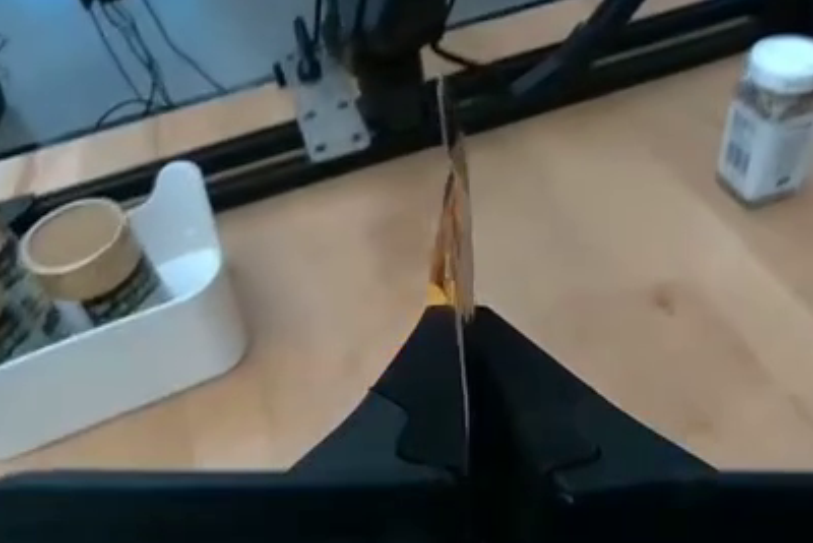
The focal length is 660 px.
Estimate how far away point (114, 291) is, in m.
0.370
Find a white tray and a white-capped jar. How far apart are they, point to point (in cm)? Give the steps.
White tray: at (124, 365), depth ≈ 38.5 cm
White-capped jar: at (781, 102), depth ≈ 39.9 cm
Difference in the image plane ≈ 42.4 cm
Depth difference = 39.9 - 38.5 = 1.4 cm
Distance = √(difference in the image plane² + depth difference²) = √(42.4² + 1.4²) = 42.4 cm
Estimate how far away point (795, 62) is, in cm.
39.2
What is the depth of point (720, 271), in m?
0.421
